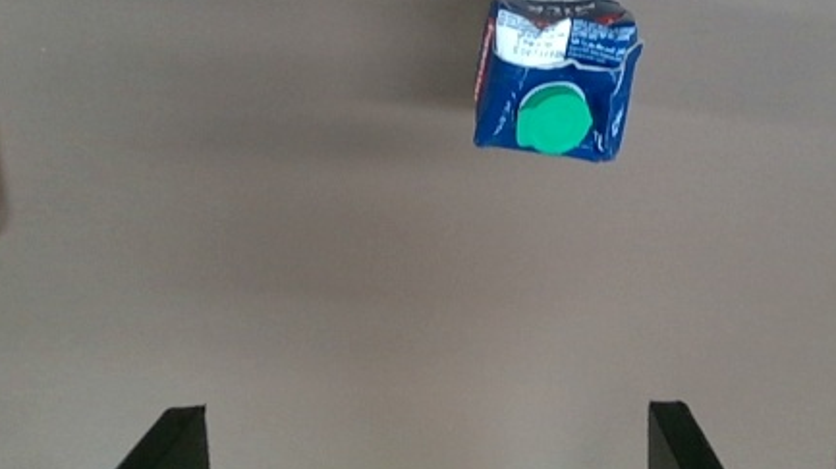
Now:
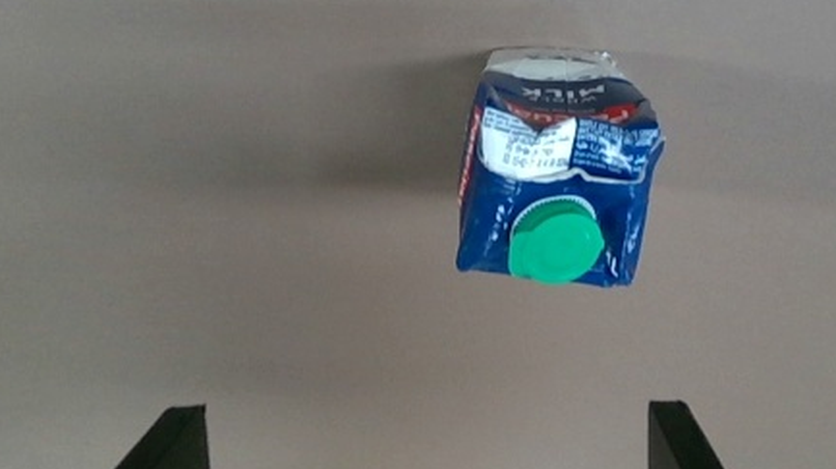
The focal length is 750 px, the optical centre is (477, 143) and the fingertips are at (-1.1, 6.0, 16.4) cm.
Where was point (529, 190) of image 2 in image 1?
[534, 75]
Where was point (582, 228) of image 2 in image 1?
[574, 108]
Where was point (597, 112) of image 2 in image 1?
[589, 19]
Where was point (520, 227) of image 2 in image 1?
[526, 105]
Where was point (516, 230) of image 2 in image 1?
[522, 108]
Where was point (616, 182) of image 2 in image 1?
[602, 70]
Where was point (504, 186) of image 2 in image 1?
[514, 72]
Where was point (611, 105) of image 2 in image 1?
[600, 16]
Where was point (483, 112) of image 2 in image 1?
[497, 17]
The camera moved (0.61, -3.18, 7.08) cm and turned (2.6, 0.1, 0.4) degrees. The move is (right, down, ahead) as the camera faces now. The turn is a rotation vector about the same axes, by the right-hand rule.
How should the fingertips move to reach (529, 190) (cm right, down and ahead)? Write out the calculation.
Match in image 1: (534, 75)
Lens distortion: small
Without the rotation = (534, 75) rotated by (-2.6, -0.1, -0.4) degrees = (532, 109)
Parallax in y = 109 - 190 = -81 px
Pixels from centre = 109 - 143 = -34 px
Depth = (focal length · move down - pixels from centre · move ahead) / parallax = (750 · (-3.18) - (-34) · 7.08) / (-81) = (-2385 - (-240.72)) / (-81) = -2144.28 / (-81) = 26.5 cm
Right of the camera = (x - centre x) · depth / focal length = (529 - 477) · 26.5 / 750 = 1.8 cm
Down from the camera = (y - centre y) · depth / focal length = (190 - 143) · 26.5 / 750 = 1.7 cm
From the fingertips = (right, down, depth) - fingertips = (1.8, 1.7, 26.5) - (-1.1, 6.0, 16.4) = (2.9, -4.3, 10.1) cm
Would the fingertips close on that exact spot? no
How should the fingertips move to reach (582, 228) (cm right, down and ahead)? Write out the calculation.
Match in image 1: (574, 108)
Lens distortion: small
Without the rotation = (574, 108) rotated by (-2.6, -0.1, -0.4) degrees = (572, 141)
Parallax in y = 141 - 228 = -87 px
Pixels from centre = 141 - 143 = -2 px
Depth = (focal length · move down - pixels from centre · move ahead) / parallax = (750 · (-3.18) - (-2) · 7.08) / (-87) = (-2385 - (-14.16)) / (-87) = -2370.84 / (-87) = 27.3 cm
Right of the camera = (x - centre x) · depth / focal length = (582 - 477) · 27.3 / 750 = 3.8 cm
Down from the camera = (y - centre y) · depth / focal length = (228 - 143) · 27.3 / 750 = 3.1 cm
From the fingertips = (right, down, depth) - fingertips = (3.8, 3.1, 27.3) - (-1.1, 6.0, 16.4) = (4.9, -2.9, 10.9) cm
Would the fingertips close on that exact spot? no
